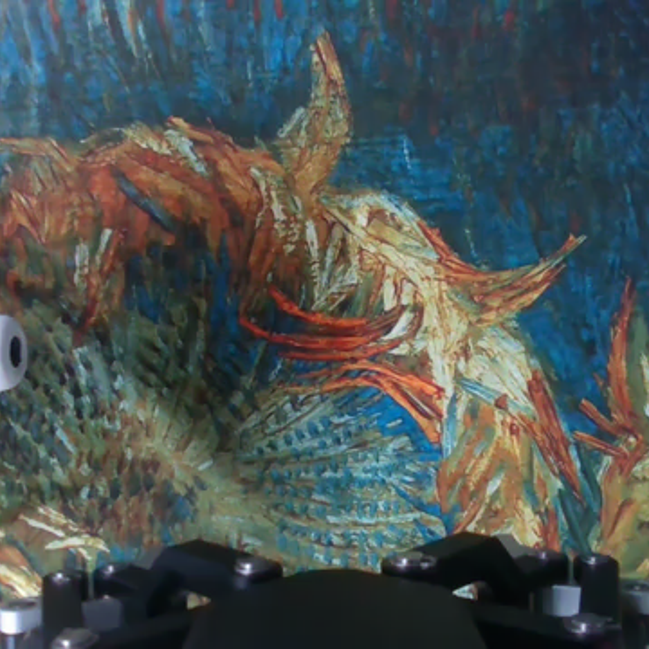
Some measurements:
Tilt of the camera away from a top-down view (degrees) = 1
